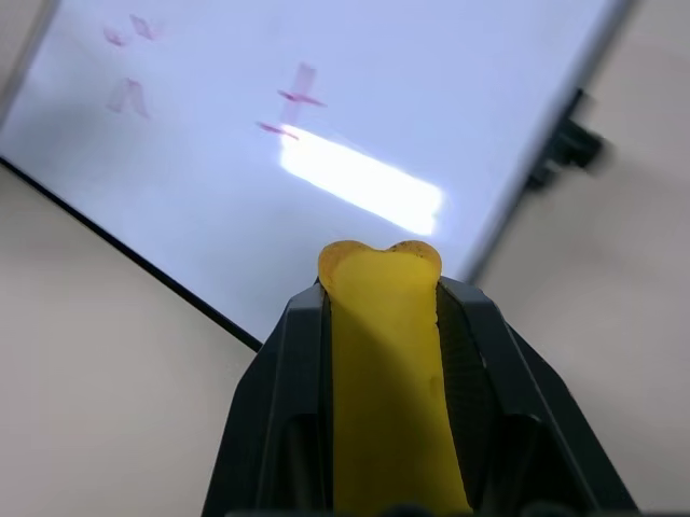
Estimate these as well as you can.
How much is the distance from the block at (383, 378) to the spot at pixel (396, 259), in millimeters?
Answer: roughly 29mm
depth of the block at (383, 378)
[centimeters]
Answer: roughly 8.7cm
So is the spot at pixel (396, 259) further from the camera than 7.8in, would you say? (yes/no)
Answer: no
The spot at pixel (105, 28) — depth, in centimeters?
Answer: roughly 22.7cm
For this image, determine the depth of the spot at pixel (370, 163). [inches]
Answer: roughly 6.9in
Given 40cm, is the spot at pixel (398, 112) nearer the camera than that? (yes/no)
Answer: yes
